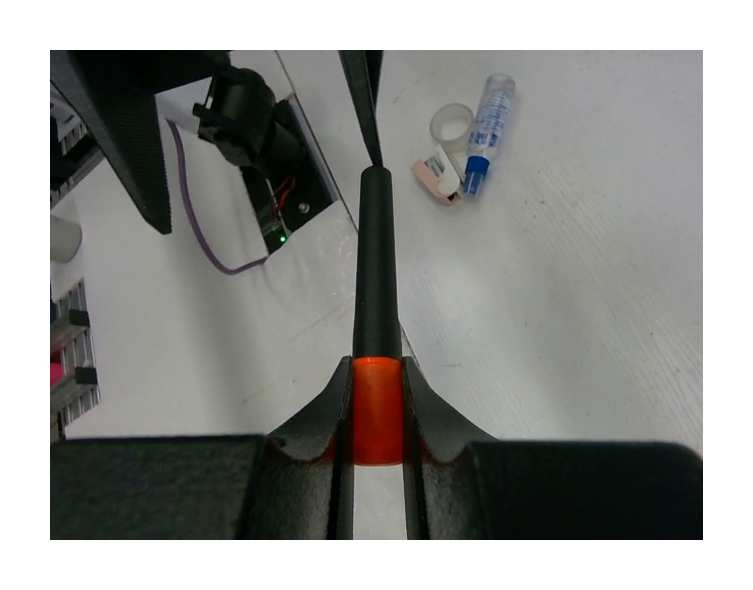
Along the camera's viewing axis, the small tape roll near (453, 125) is forty-five centimetres out.
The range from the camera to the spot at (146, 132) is sixteen centimetres.
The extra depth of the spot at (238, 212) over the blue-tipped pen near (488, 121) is sixteen centimetres.
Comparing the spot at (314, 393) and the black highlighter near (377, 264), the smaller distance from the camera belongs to the black highlighter near (377, 264).
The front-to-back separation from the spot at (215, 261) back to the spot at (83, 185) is twenty centimetres.
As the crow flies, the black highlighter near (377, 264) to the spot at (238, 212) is forty-nine centimetres.
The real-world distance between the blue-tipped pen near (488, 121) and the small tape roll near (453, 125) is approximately five centimetres.
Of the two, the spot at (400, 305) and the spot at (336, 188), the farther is the spot at (336, 188).
